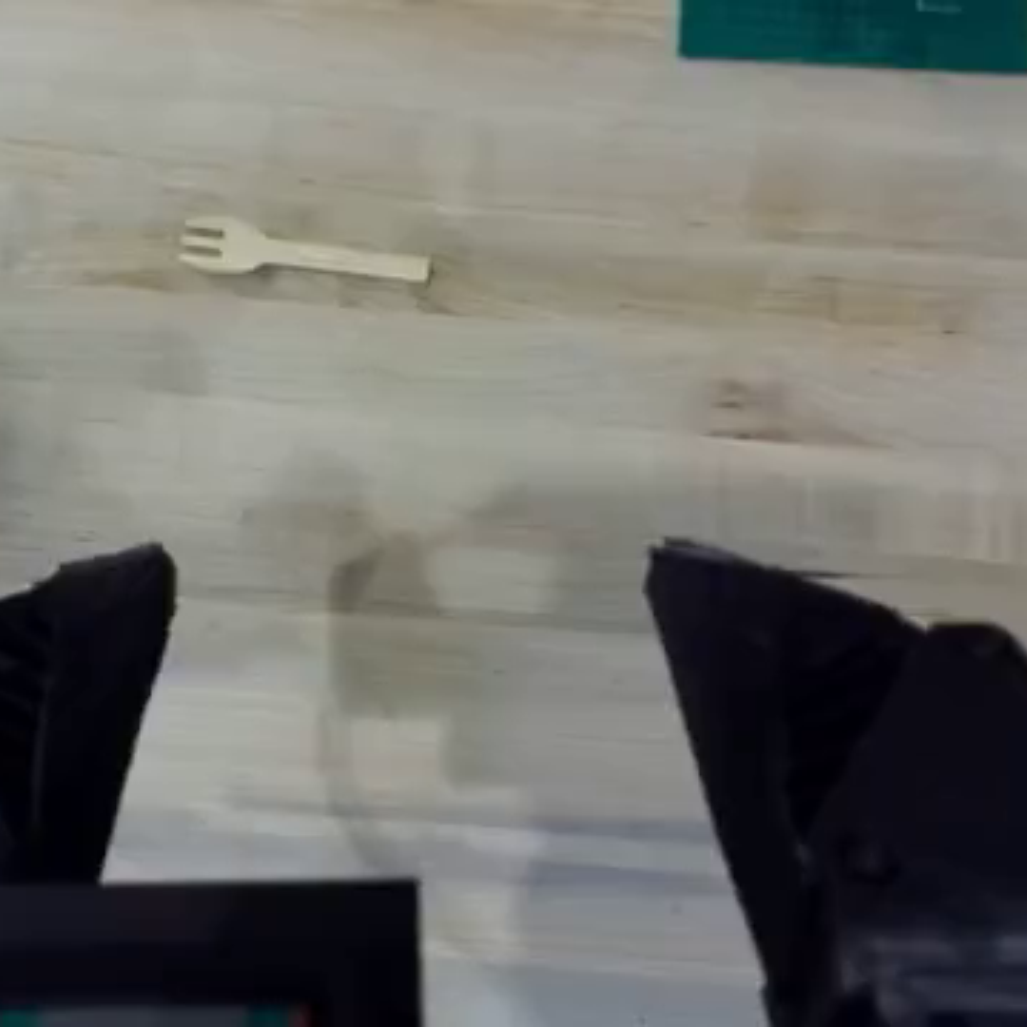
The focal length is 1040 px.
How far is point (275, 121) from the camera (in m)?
0.481
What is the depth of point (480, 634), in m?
0.468
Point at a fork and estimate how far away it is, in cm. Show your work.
Position in the image: (229, 246)
Edges: (180, 243), (377, 252)
Span in the image = sqrt((377 - 180)^2 + (252 - 243)^2) = 197 px
Actual span: about 9.0 cm
Distance = focal length * actual span / span in the image = 1040 * 9.0 / 197 = 47.5 cm
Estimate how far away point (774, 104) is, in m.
0.485
